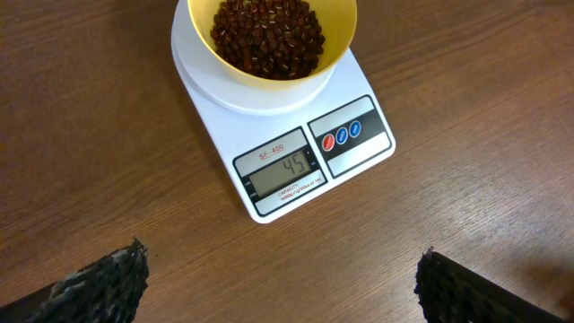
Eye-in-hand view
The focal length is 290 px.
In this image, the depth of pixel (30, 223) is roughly 23.3 centimeters.
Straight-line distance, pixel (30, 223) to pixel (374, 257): 29.6 centimeters.
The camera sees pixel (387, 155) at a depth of 27.4 centimeters.
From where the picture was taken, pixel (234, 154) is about 24.5 centimeters away.
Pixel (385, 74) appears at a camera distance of 30.3 centimeters.
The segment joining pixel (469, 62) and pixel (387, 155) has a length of 16.0 centimeters.
